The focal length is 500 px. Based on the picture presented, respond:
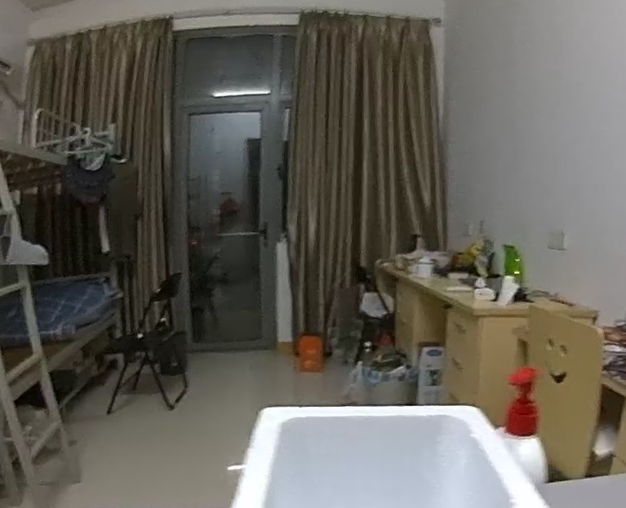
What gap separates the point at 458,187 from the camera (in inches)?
140.91

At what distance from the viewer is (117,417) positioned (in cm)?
264.9

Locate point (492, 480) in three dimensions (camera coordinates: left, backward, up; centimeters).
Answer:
(-11.1, -27.2, -13.7)

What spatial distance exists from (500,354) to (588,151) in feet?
3.32

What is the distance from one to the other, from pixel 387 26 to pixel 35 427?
3645 millimetres

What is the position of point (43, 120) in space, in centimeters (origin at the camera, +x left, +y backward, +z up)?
(212.9, -353.9, 120.7)

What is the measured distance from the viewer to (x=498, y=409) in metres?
1.80

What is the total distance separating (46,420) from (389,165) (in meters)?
2.94

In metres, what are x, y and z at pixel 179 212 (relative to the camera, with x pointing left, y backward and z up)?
(1.034, -3.865, 0.362)

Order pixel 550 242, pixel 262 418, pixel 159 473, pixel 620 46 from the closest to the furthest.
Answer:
pixel 262 418 < pixel 620 46 < pixel 159 473 < pixel 550 242

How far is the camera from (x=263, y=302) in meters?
4.00

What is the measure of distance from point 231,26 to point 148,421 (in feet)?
9.85

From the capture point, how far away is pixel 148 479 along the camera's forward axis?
1934 mm

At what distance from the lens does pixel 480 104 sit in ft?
10.43

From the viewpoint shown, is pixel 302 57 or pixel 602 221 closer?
pixel 602 221

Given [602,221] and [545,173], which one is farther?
[545,173]

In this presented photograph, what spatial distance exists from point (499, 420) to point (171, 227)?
9.449 ft

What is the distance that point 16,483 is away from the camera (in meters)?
1.69

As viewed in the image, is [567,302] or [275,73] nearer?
[567,302]

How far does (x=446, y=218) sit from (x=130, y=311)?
2.52m

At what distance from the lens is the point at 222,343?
3993 millimetres

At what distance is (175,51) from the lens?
3.75m

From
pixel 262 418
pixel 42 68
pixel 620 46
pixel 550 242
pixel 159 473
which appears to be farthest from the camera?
pixel 42 68
